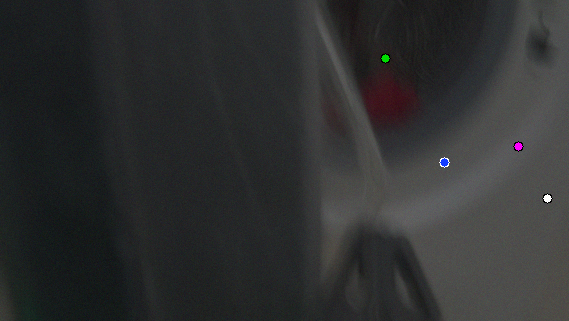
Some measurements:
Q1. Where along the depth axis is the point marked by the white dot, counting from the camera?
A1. 484 mm

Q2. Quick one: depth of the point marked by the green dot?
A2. 743 mm

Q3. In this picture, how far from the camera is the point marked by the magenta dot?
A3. 465 mm

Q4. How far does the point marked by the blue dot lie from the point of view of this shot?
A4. 495 mm

